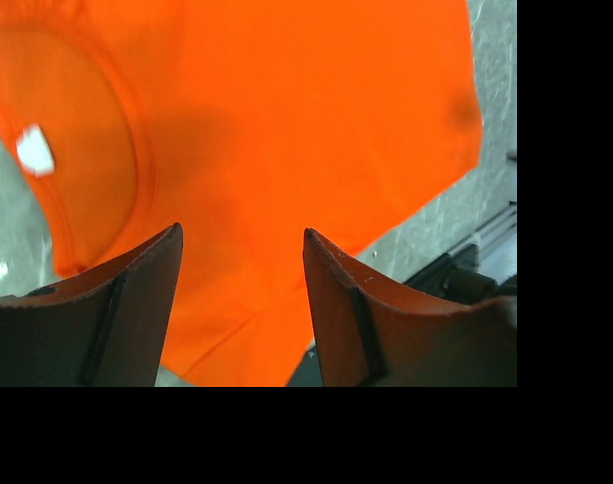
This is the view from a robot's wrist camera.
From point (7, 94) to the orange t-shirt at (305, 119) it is 0.24 m.
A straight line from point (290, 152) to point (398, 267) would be 0.27 m long.
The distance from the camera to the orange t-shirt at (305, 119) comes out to 0.32 m.
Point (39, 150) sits 0.20 m from the camera.
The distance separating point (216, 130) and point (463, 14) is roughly 0.42 m.
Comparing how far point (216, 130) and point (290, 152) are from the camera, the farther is point (290, 152).
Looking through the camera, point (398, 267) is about 0.46 m away.
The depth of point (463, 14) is 0.45 m.
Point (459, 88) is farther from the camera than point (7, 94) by 0.29 m.
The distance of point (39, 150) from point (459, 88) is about 0.53 m.
